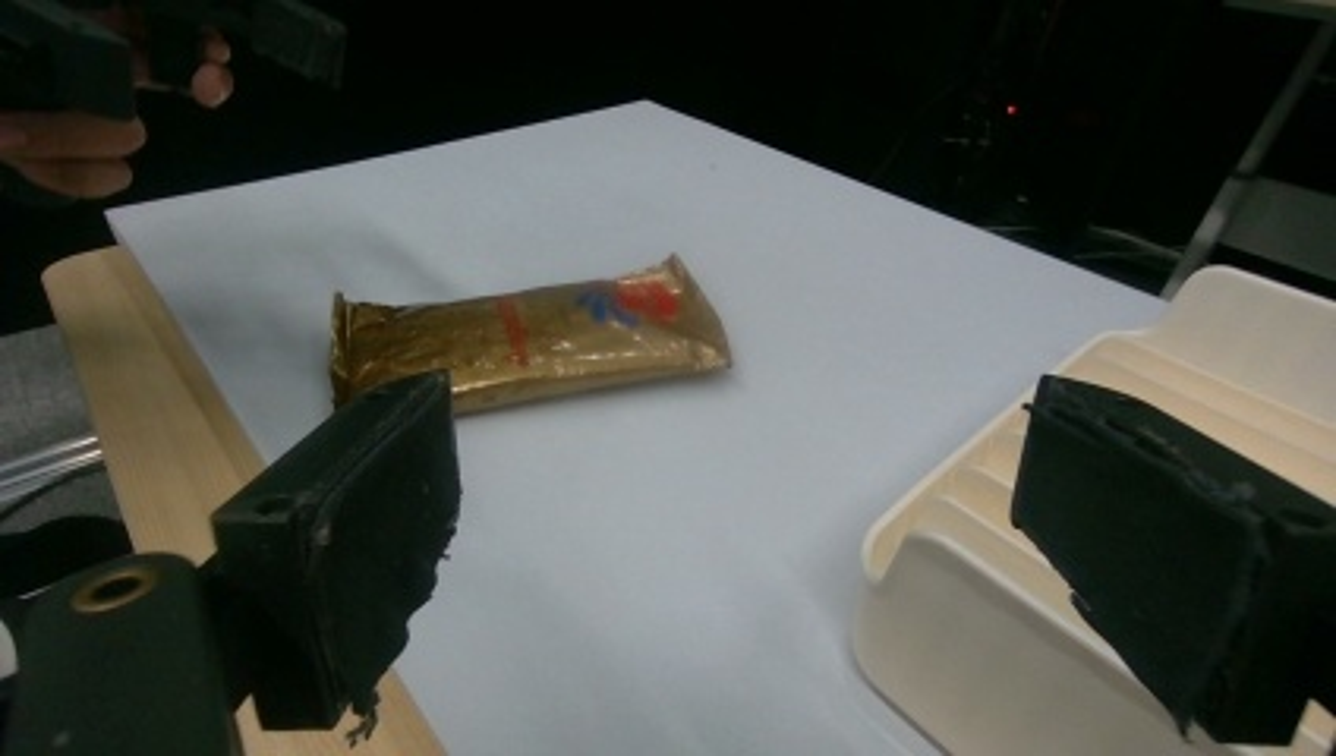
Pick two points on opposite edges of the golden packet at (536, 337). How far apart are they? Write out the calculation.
Real span ≈ 19.6 cm
Edges: (332, 361), (717, 317)
Apparent span = √((717 - 332)² + (361 - 317)²) = 388 px
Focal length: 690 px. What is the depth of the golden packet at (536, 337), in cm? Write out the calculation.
Depth = focal length × real span / apparent span = 690 × 19.6 / 388 = 34.9 cm
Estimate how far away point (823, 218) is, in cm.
53.5
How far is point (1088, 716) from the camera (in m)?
0.157
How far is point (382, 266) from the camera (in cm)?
44.4
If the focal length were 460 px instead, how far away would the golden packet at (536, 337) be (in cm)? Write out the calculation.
Depth = focal length × real span / apparent span = 460 × 19.6 / 388 = 23.2 cm
